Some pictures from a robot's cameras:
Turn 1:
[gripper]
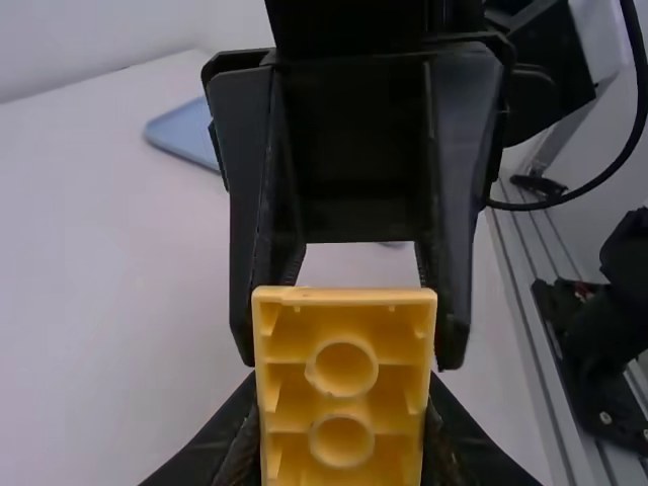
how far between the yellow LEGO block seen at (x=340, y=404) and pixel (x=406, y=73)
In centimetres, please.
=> 9.3
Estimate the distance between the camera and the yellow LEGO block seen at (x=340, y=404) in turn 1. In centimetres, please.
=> 7.3
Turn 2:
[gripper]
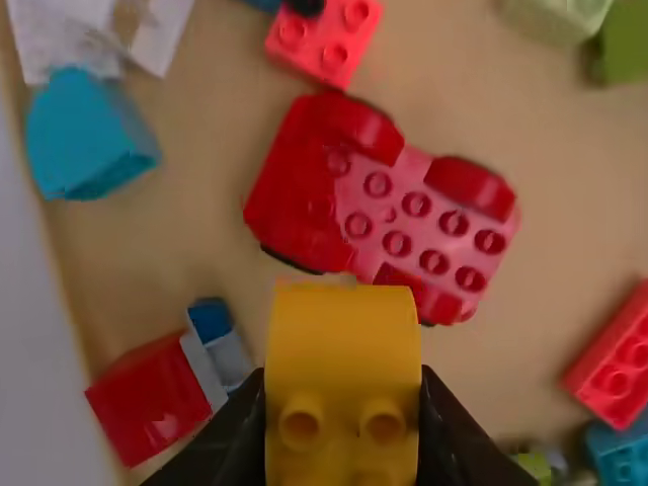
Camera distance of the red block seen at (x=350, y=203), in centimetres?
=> 13.5
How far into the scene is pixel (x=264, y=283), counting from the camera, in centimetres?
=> 16.0
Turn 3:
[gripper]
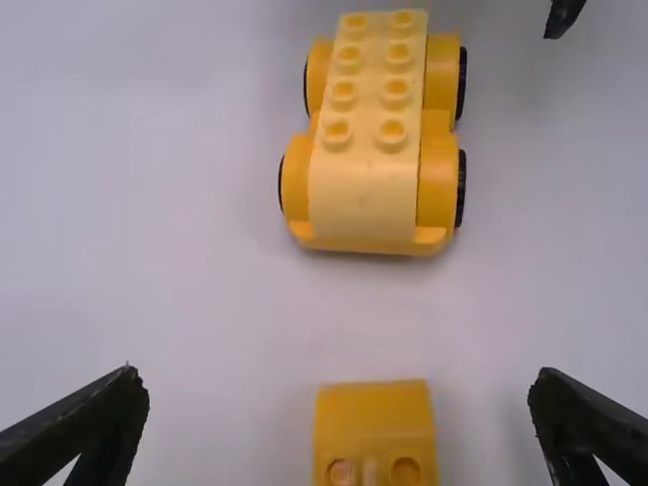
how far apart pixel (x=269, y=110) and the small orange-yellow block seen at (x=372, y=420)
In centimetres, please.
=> 14.3
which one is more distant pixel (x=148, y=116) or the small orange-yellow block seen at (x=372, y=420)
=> pixel (x=148, y=116)
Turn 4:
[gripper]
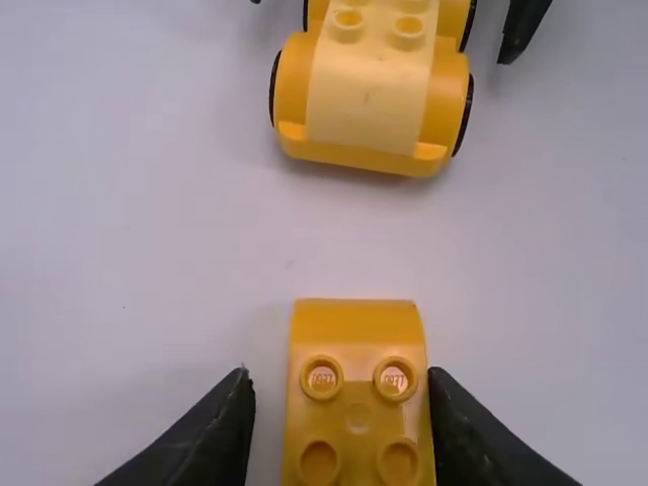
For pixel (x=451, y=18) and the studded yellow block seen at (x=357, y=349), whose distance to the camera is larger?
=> pixel (x=451, y=18)
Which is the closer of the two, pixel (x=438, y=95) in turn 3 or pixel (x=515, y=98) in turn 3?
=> pixel (x=438, y=95) in turn 3
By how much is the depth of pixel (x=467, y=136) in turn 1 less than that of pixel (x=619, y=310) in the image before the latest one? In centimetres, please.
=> 2.8
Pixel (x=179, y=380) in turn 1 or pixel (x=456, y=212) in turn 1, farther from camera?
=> pixel (x=179, y=380) in turn 1
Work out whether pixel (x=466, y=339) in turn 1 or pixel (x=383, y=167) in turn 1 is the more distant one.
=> pixel (x=383, y=167) in turn 1
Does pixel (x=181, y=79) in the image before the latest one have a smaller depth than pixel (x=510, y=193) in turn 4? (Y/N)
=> N
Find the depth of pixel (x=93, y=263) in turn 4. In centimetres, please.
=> 12.3
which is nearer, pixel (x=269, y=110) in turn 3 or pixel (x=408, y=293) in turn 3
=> pixel (x=408, y=293) in turn 3
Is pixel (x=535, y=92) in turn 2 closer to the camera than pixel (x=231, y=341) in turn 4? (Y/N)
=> N
